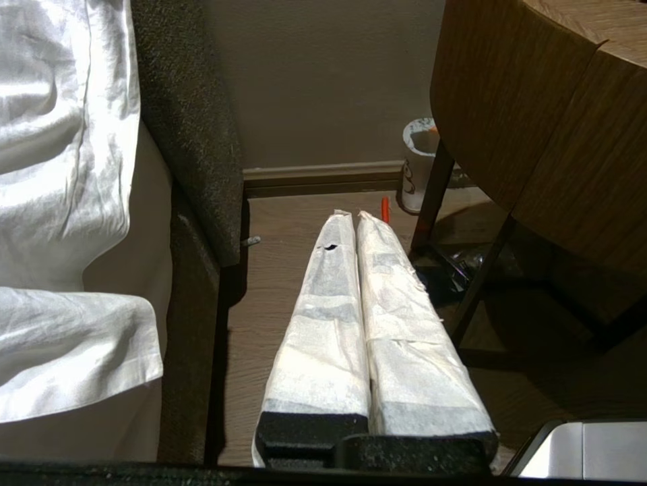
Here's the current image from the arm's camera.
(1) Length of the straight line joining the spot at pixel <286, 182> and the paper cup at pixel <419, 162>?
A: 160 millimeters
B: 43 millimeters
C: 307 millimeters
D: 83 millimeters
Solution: C
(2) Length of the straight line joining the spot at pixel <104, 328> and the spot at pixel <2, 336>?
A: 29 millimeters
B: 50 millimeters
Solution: B
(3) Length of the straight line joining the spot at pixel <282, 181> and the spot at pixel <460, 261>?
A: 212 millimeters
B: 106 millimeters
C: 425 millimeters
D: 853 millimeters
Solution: C
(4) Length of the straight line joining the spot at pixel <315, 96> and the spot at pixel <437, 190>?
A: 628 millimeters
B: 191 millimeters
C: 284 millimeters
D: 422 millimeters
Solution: C
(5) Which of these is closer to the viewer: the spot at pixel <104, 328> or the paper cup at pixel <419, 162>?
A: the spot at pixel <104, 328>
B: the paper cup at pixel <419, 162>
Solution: A
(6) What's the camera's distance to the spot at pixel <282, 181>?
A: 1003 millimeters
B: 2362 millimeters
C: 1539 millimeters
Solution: A
